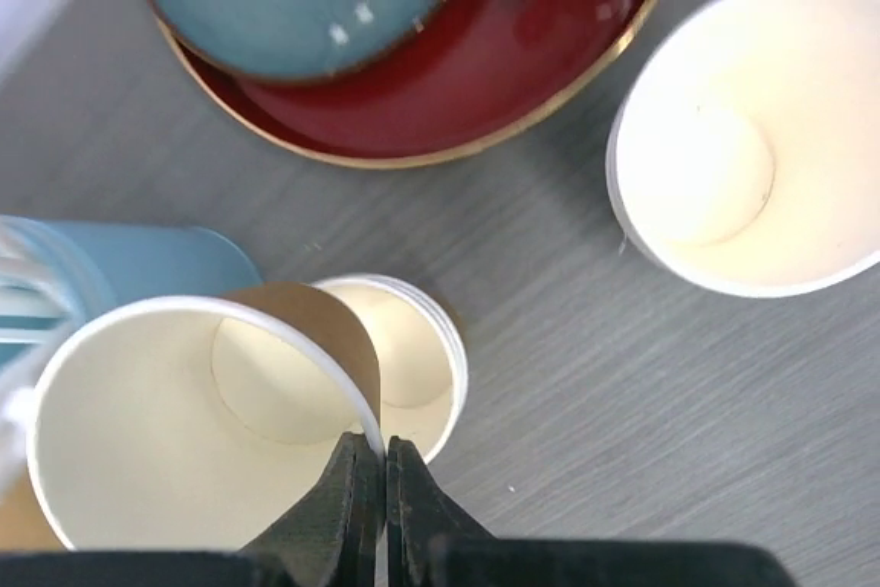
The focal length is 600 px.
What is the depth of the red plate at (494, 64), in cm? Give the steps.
True size ≈ 20.3 cm
Opposite edges: (239, 118), (624, 48)
Size in pixels = √((624 - 239)² + (118 - 48)²) = 391 px
Distance from the camera = focal length × true size / size in pixels = 600 × 20.3 / 391 = 31.2 cm
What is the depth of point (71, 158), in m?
0.401
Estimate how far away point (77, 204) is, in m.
0.406
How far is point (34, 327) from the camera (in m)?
0.252
